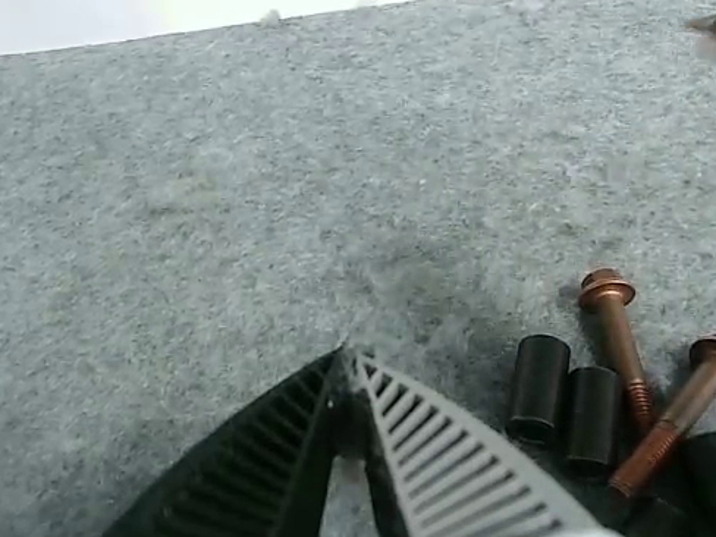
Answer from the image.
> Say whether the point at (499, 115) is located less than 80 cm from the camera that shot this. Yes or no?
yes
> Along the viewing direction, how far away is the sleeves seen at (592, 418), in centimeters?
The camera is 20.2 cm from the sleeves seen at (592, 418).
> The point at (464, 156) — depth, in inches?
12.6 in from the camera.
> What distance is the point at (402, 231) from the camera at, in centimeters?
Looks like 28.9 cm.
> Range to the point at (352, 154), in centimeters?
Somewhere near 33.1 cm.
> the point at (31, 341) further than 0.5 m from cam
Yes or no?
no
